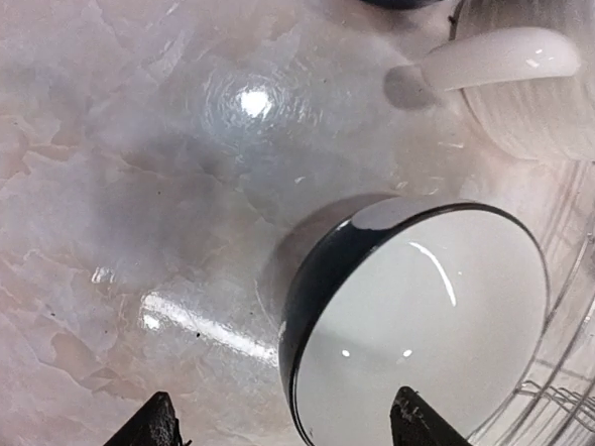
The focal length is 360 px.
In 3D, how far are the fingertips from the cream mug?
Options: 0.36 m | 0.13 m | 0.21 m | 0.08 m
0.13 m
